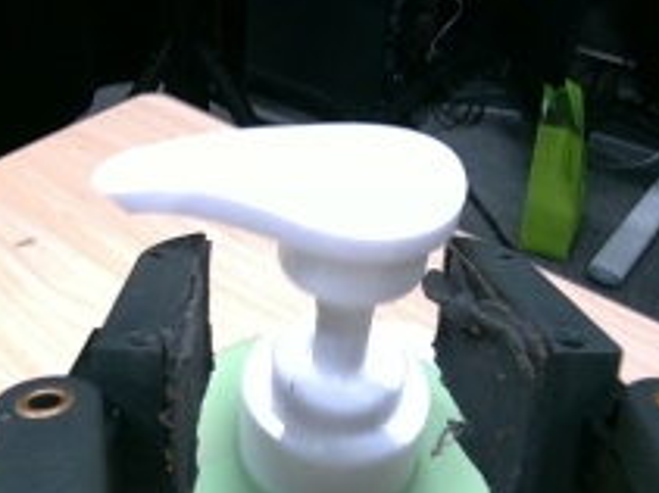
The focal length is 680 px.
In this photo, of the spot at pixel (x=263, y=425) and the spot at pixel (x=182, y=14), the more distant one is the spot at pixel (x=182, y=14).
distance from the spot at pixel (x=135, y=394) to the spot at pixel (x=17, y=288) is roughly 40.9 cm
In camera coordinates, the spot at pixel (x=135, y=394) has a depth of 7.2 cm.
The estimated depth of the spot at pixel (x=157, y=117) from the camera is 62.0 cm.
